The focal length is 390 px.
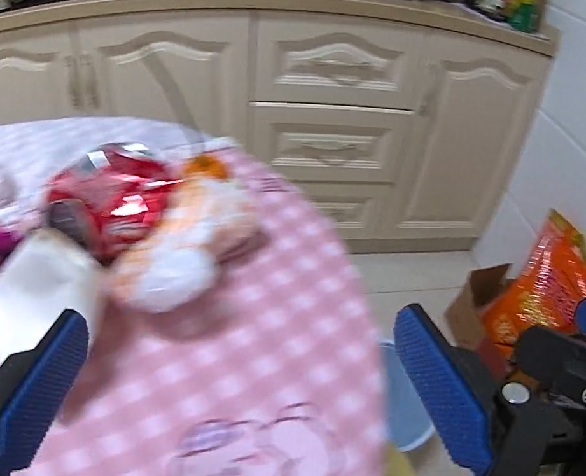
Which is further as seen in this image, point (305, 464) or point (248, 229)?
point (248, 229)

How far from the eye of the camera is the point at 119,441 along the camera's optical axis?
0.17 m

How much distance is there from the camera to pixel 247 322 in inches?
9.50

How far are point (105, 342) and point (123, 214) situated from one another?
0.308 ft

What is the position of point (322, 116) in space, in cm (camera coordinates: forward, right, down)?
(91.4, 7.6, -29.0)

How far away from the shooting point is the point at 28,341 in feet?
0.59

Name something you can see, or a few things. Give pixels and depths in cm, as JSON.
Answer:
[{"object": "crumpled red wrapper", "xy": [109, 200], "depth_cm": 26.8}, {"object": "pink-checked worktop", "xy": [210, 387], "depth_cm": 20.7}, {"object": "pale orange-and-white bag", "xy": [185, 254], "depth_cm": 22.0}]

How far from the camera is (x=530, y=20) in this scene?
79.1 cm

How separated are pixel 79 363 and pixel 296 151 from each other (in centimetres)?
91.7

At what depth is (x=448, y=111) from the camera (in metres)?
0.93

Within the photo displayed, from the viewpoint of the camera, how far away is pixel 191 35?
2.419ft

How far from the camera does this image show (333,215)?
1.15 m

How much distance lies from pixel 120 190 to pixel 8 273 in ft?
0.37

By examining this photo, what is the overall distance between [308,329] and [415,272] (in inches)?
43.48

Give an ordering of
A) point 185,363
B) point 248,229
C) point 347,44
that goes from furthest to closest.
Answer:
point 347,44
point 248,229
point 185,363

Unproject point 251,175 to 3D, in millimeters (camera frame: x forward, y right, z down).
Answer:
(352, -38, -56)

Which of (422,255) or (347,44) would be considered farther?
(422,255)

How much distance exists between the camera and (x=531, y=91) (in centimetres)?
90.2
